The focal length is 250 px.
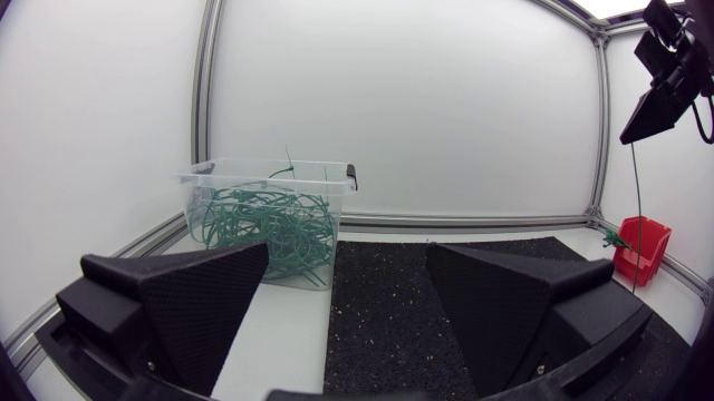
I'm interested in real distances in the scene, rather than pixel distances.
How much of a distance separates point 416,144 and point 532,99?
411 mm

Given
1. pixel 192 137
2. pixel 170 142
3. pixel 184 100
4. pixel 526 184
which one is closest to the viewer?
pixel 170 142

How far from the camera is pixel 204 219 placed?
342 mm

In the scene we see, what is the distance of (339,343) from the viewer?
0.799ft

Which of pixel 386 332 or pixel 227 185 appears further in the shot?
pixel 227 185

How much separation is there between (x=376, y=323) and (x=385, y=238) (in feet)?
0.973

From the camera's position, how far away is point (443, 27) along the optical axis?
541 millimetres

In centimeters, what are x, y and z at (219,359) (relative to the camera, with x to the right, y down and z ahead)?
(-4.4, 6.1, 6.3)

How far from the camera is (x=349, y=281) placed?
0.376 meters

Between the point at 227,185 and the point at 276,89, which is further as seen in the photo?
the point at 276,89

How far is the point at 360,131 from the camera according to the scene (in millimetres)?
604

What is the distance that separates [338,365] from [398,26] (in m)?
0.687

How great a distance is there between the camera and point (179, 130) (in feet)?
1.658

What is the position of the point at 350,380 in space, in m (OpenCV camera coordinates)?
(0.004, 0.195, 0.192)

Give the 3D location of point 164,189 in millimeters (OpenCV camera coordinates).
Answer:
(-411, 18, 465)

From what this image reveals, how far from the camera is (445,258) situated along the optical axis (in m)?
0.090

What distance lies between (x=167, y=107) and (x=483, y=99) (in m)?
0.781

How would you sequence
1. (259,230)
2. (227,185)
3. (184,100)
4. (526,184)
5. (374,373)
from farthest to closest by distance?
(526,184), (184,100), (259,230), (227,185), (374,373)

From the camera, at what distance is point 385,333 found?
10.31 inches

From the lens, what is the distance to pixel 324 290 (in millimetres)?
362

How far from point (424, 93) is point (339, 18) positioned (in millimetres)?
287

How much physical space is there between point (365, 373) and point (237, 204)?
26.6cm

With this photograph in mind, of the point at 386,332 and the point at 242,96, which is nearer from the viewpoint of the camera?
the point at 386,332
